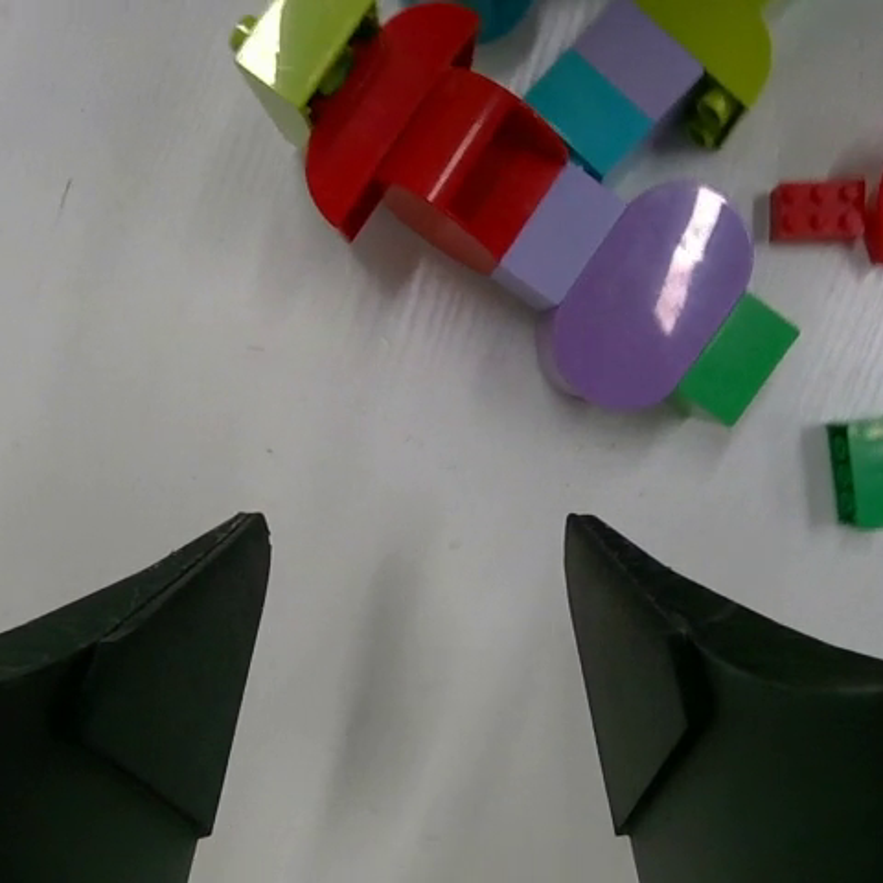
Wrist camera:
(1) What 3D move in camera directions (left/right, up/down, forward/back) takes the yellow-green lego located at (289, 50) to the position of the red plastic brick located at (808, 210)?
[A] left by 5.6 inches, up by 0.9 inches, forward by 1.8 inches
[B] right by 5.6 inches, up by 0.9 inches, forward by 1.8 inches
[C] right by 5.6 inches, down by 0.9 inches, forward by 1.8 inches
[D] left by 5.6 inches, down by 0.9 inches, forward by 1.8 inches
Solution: [C] right by 5.6 inches, down by 0.9 inches, forward by 1.8 inches
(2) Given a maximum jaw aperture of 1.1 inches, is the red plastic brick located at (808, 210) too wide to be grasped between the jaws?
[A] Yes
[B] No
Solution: [B] No
